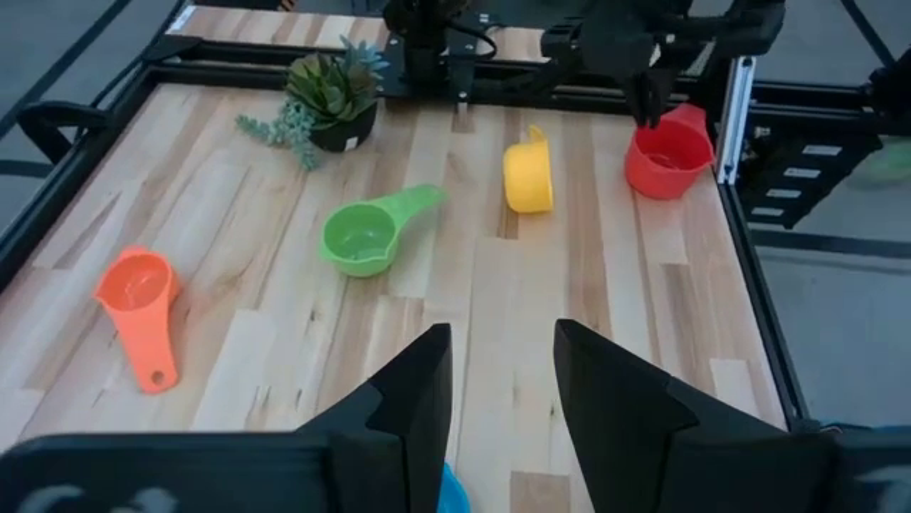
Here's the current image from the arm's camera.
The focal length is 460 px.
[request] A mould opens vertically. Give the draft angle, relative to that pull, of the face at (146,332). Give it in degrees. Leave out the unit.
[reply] 71
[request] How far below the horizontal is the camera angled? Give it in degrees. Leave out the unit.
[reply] 56
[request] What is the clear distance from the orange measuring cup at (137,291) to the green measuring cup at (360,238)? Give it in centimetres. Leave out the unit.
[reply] 13.3
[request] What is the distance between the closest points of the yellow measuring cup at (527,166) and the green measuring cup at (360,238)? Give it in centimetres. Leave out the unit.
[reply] 6.5
